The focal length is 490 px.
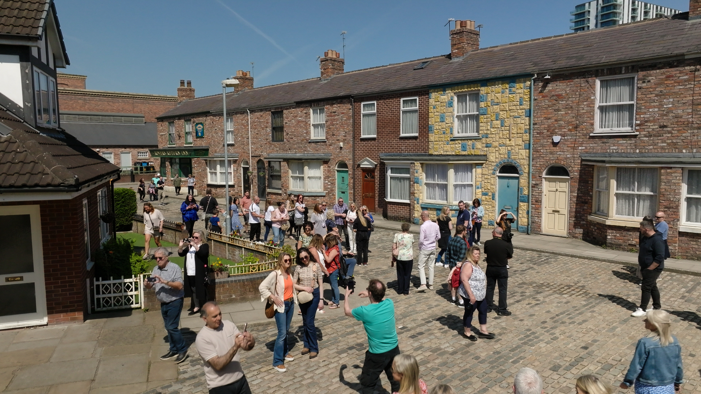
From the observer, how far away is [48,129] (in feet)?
39.4

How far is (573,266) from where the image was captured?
14492mm

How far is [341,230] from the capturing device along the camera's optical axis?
17531mm

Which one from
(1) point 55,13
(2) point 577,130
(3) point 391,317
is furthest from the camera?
(2) point 577,130

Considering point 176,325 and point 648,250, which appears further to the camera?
point 648,250

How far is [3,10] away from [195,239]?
655cm

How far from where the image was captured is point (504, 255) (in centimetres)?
958

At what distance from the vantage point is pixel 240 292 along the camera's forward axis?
11.2 meters

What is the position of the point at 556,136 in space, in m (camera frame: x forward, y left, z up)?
(18.34, -7.68, 2.25)

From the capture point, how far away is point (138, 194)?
113 feet

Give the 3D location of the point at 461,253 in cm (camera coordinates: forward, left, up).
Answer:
(1120, -251, -128)

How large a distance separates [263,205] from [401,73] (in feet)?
41.7

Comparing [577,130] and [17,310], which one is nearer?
[17,310]

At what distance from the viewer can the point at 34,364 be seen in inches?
306

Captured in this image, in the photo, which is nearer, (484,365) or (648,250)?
(484,365)

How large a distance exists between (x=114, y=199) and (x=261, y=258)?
34.4ft

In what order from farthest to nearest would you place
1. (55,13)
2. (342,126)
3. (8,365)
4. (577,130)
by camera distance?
(342,126) > (577,130) > (55,13) > (8,365)

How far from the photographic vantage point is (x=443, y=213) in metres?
13.8

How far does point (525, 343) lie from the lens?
8.74 meters

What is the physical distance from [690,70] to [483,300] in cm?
1196

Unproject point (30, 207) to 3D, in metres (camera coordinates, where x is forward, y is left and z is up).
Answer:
(9.04, 5.87, -0.20)

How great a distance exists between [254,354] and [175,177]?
31.4m

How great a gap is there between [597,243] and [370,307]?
13855 mm
